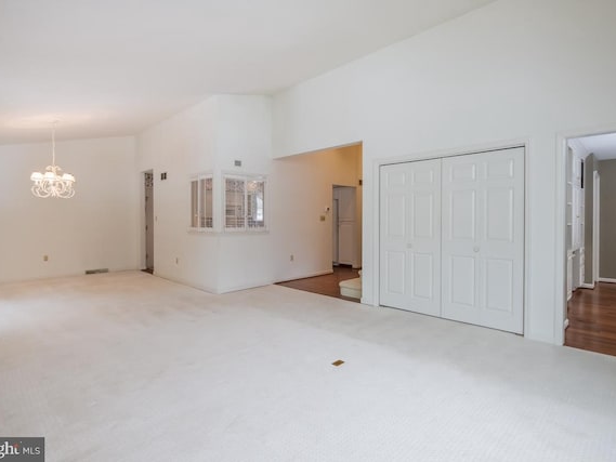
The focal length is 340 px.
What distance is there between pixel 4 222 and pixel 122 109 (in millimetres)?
3672

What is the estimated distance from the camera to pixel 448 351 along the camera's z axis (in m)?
3.29

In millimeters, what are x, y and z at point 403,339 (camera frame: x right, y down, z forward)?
(1018, 1152, 3630)

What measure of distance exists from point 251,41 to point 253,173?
2.64 meters

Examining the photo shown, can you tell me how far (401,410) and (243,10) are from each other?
3.77m

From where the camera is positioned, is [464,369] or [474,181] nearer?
[464,369]

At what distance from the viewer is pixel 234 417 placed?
2.23 meters

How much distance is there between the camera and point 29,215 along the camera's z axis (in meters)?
7.41

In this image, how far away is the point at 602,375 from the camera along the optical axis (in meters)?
2.70

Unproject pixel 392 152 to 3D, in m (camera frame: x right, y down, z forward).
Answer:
(1.17, -1.09, 4.70)

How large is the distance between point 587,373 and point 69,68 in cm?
601

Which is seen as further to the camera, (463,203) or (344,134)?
(344,134)

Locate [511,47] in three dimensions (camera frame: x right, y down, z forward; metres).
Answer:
(2.18, -1.97, 3.62)

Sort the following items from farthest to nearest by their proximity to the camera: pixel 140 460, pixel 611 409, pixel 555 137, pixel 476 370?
pixel 555 137 > pixel 476 370 > pixel 611 409 > pixel 140 460

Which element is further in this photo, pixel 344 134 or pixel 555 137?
pixel 344 134

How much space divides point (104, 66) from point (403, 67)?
3.70 meters

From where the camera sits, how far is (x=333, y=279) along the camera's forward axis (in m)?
7.19

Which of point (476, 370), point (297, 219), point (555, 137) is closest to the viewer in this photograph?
point (476, 370)

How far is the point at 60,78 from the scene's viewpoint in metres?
4.25

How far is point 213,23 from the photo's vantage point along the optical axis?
3556 millimetres

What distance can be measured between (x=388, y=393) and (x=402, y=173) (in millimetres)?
3018

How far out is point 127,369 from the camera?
2.97 meters

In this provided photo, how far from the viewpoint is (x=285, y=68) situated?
16.9 feet
